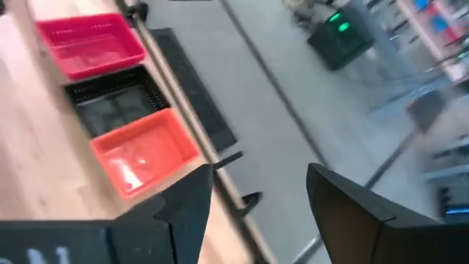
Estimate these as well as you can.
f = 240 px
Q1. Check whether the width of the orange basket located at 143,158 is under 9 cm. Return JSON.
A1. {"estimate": false}

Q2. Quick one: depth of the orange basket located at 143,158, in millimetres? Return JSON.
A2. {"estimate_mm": 462}

